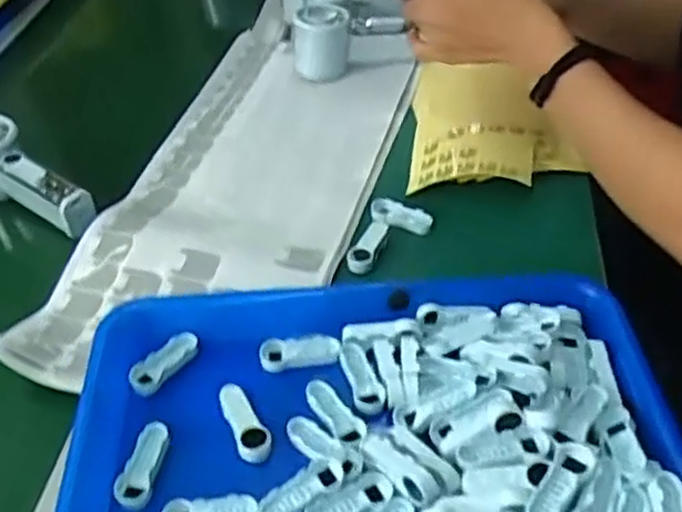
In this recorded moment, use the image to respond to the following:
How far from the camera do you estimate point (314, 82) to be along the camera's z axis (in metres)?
0.742

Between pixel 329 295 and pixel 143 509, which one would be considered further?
pixel 329 295

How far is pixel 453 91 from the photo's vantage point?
0.696 metres

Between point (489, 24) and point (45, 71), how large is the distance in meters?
0.762

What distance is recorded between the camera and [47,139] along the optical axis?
1.139m

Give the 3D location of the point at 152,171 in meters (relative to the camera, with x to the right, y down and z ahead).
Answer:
(-0.165, -0.074, 0.649)

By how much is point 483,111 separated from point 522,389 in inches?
12.65

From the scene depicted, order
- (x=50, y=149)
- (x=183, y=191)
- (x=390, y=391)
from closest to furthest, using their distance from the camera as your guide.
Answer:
(x=390, y=391) → (x=183, y=191) → (x=50, y=149)

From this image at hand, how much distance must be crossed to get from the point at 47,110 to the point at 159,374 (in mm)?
784

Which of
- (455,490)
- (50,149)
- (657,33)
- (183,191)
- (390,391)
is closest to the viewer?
(455,490)

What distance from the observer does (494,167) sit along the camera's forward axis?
0.599 metres

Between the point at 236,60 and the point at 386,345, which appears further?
the point at 236,60

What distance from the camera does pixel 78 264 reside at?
55.5 centimetres

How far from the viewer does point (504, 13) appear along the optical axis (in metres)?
0.541

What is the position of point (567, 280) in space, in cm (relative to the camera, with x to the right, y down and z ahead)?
(14.7, 1.6, 49.8)

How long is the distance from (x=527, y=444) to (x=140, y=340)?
0.243 meters

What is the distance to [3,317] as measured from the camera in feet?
2.721

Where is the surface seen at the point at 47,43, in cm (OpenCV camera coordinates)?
(-42.0, -30.3, 105.1)

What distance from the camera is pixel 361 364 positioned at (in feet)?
1.551

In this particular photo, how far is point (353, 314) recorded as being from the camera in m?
0.491

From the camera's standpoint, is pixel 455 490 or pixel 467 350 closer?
pixel 455 490

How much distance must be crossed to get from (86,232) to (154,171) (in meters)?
0.097

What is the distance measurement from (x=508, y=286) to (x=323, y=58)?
33.6 centimetres
